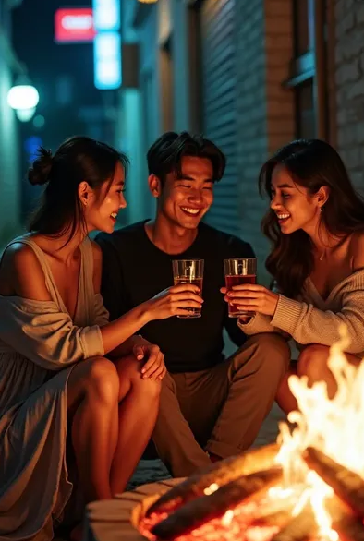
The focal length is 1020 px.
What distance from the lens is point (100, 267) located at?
14.4 ft

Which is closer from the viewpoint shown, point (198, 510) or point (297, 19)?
point (198, 510)

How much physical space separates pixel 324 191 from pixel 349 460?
4.57ft

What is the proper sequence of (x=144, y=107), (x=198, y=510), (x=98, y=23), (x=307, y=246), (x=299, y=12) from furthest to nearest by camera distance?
1. (x=98, y=23)
2. (x=144, y=107)
3. (x=299, y=12)
4. (x=307, y=246)
5. (x=198, y=510)

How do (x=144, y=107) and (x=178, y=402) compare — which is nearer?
(x=178, y=402)

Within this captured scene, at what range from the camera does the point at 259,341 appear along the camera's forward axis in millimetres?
4087

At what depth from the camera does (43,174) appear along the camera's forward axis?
4.04 meters

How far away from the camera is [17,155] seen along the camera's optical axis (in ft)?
109

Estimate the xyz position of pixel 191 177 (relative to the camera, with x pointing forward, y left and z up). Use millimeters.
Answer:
(4405, -42, 402)

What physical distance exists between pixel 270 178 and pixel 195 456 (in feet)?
3.97

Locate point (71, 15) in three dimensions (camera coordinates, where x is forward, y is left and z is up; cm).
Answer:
(3509, 380, 879)

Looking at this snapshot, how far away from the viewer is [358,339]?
393 centimetres

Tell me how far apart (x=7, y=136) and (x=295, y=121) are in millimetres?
20494

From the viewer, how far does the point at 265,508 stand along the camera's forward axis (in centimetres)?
284

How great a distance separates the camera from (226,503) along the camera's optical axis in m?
2.74

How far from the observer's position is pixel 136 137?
80.5 ft

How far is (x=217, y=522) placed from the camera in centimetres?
278

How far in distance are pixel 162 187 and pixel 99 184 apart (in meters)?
0.50

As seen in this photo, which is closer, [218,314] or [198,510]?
[198,510]

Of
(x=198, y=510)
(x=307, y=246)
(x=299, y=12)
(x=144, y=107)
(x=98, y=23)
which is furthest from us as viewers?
(x=98, y=23)

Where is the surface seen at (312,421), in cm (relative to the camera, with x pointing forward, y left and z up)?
(318, -41, -47)

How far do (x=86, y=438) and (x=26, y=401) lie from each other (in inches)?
11.8

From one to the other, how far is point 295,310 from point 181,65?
10869 mm
